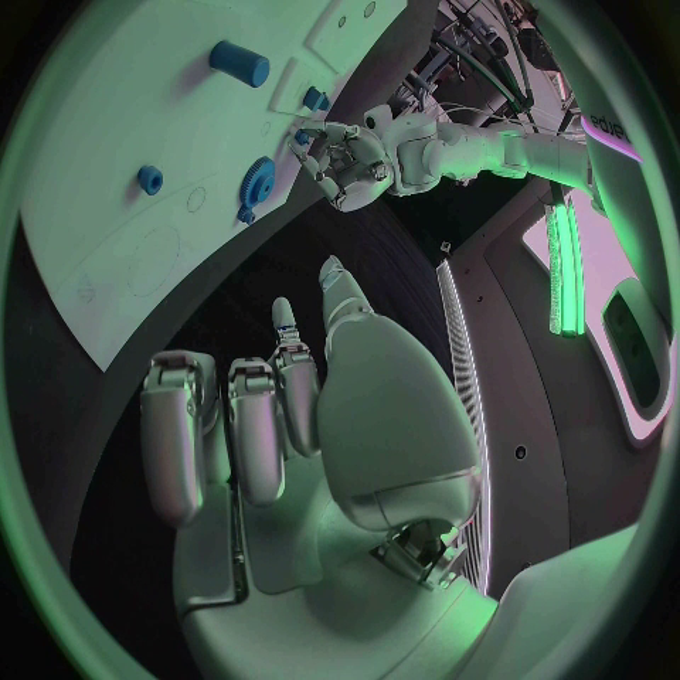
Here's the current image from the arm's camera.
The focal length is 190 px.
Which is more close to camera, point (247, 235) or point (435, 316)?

The nearer to the camera, of point (247, 235) and point (435, 316), is point (247, 235).

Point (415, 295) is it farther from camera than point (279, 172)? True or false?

True

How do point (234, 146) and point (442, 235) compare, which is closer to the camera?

Between point (442, 235) and point (234, 146), the nearer to the camera turns out to be point (234, 146).

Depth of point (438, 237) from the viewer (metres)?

The picture puts point (438, 237) at a depth of 2.46 meters.

